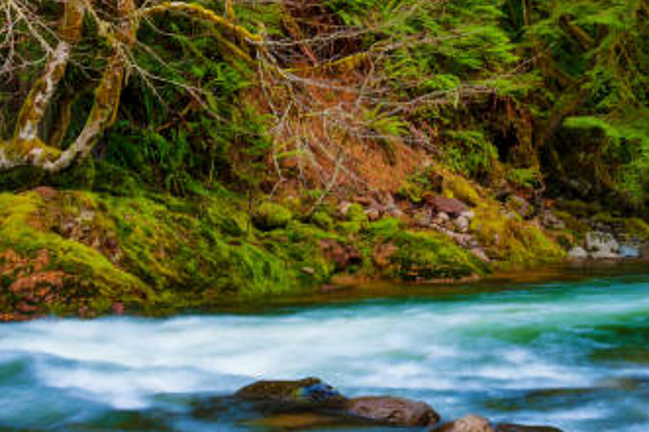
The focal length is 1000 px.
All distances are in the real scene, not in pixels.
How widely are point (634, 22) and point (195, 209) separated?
5946mm

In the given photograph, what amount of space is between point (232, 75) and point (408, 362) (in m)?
4.73

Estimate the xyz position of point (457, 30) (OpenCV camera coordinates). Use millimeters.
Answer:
(1367, -1901, 10248)

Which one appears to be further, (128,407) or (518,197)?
(518,197)

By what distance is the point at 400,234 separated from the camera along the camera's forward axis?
34.5 ft

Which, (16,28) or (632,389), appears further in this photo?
(16,28)

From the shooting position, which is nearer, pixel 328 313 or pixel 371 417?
pixel 371 417

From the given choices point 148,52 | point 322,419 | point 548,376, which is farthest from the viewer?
point 148,52

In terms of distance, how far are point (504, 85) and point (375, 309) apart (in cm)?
457

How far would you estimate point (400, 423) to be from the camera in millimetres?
4809

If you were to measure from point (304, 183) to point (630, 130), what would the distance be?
4.17 m

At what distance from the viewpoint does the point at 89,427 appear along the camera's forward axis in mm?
4866

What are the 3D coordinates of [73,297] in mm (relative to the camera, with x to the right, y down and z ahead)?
(-1838, 594, 7343)

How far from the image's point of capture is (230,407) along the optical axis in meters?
5.14

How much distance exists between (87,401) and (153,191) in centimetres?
471

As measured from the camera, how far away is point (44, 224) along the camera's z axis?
7870mm

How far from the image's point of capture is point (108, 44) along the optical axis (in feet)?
28.1

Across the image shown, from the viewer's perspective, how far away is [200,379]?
576cm

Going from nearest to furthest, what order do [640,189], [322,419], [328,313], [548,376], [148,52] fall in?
[322,419]
[548,376]
[328,313]
[148,52]
[640,189]

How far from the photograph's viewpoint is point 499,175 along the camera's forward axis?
13468 millimetres

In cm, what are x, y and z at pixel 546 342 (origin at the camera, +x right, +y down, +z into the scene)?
(147, 84, 684)

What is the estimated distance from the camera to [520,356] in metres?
6.46

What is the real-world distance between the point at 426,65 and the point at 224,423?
810 cm
